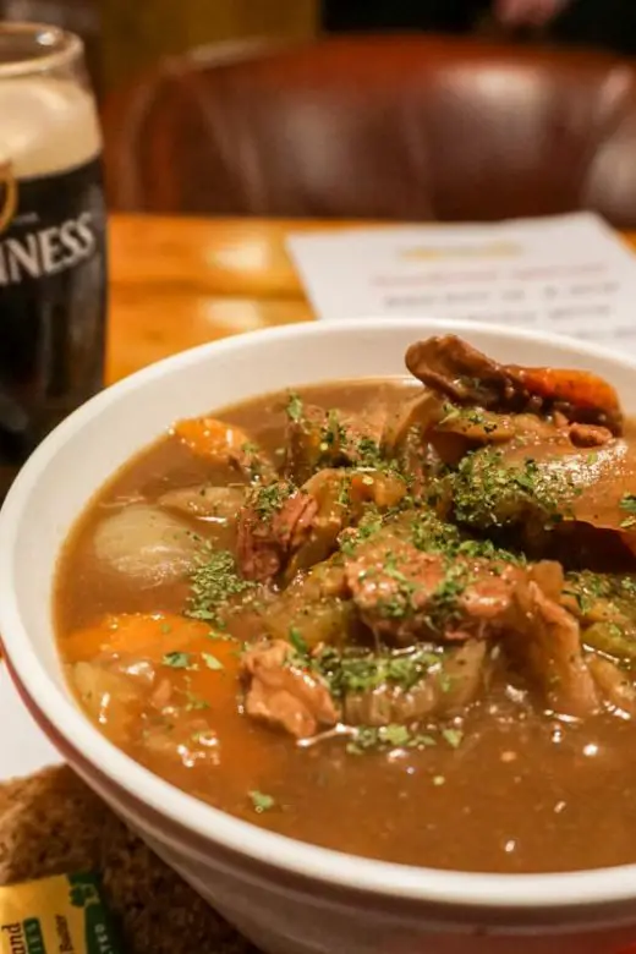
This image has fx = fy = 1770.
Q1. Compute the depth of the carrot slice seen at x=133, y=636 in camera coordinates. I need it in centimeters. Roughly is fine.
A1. 39 centimetres

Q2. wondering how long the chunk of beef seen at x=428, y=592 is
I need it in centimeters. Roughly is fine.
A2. 4 centimetres

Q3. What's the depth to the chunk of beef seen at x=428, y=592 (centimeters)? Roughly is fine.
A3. 37 centimetres

